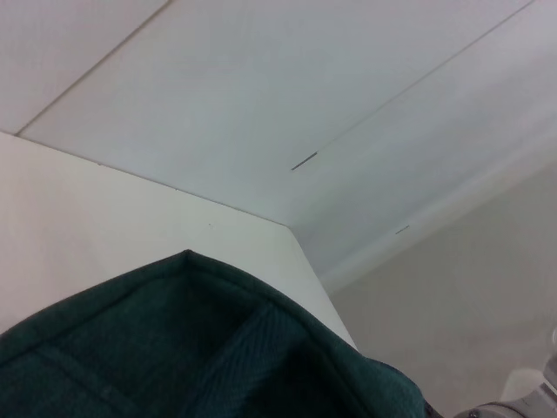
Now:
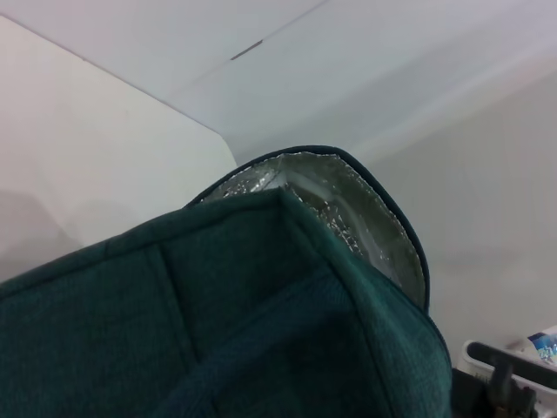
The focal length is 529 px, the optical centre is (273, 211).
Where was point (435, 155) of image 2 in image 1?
[498, 219]
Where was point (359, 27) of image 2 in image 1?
[397, 131]
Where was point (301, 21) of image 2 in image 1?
[344, 136]
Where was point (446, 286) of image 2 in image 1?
[526, 349]
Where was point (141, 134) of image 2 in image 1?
[220, 242]
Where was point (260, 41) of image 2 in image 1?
[314, 153]
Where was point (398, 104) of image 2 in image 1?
[449, 180]
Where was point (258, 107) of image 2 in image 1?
[316, 201]
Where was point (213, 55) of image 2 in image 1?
[274, 171]
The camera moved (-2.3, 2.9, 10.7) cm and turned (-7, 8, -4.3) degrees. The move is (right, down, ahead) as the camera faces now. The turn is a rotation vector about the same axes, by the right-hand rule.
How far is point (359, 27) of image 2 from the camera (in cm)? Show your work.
Match in image 1: (397, 131)
Lens distortion: small
Without the rotation = (397, 131) rotated by (7, -8, 4.3) degrees = (331, 73)
Shift in y = 73 - 27 = 46 px
Pixels from centre = 73 - 211 = -138 px
Depth = (focal length * move down - pixels from centre * move ahead) / shift = (529 * 2.9 - (-138) * 10.7) / 46 = (1534.1 - (-1476.6)) / 46 = 3010.7 / 46 = 65.5 cm
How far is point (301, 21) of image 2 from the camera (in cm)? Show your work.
Match in image 1: (344, 136)
Lens distortion: small
Without the rotation = (344, 136) rotated by (7, -8, 4.3) degrees = (278, 73)
Shift in y = 73 - 21 = 52 px
Pixels from centre = 73 - 211 = -138 px
Depth = (focal length * move down - pixels from centre * move ahead) / shift = (529 * 2.9 - (-138) * 10.7) / 52 = (1534.1 - (-1476.6)) / 52 = 3010.7 / 52 = 57.9 cm
